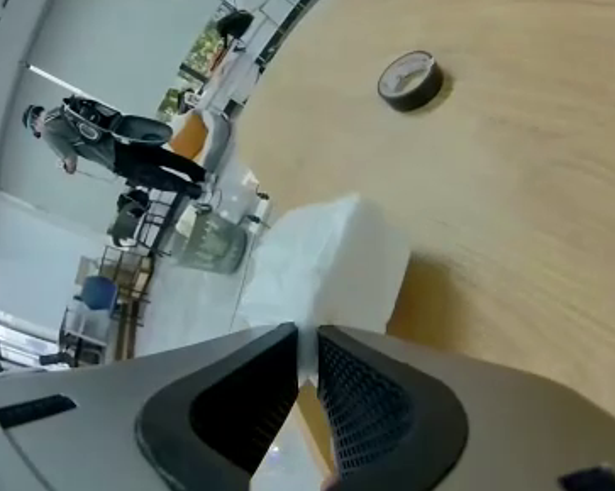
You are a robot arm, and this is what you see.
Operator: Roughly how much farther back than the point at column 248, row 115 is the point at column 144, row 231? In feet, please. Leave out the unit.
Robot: 7.5
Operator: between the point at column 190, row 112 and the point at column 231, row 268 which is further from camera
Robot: point at column 190, row 112
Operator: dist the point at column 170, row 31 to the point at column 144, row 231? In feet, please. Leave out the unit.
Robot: 7.7
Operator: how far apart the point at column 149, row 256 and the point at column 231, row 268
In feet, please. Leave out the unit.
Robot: 8.4
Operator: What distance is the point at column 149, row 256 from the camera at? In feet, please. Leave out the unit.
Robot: 10.5
